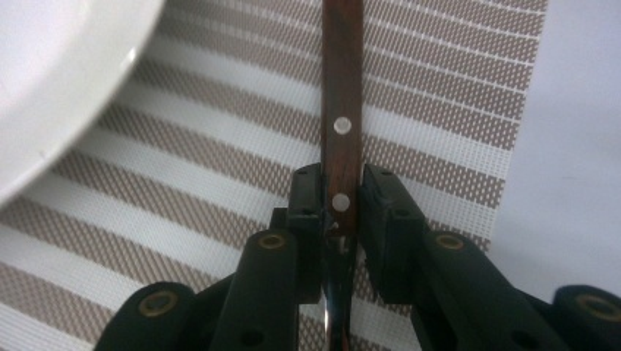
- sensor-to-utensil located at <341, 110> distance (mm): 93
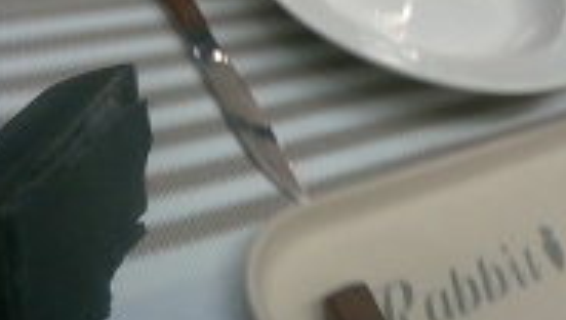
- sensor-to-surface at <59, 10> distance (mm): 315
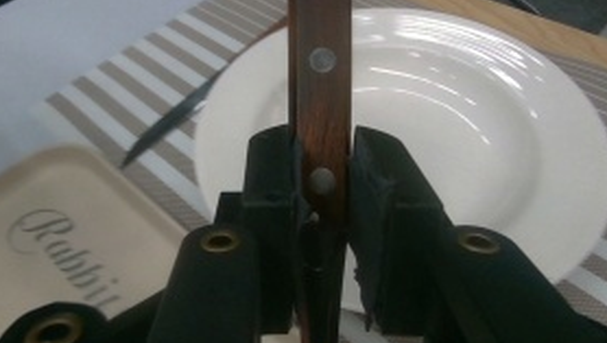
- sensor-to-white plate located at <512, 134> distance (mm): 269
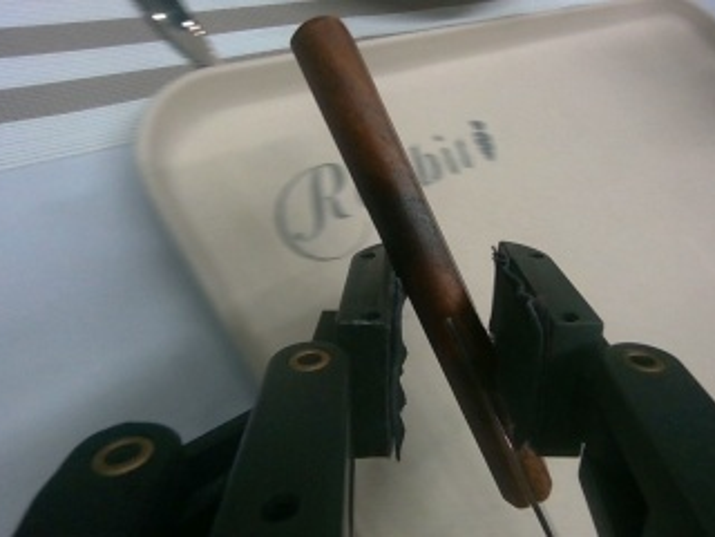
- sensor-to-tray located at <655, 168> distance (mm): 226
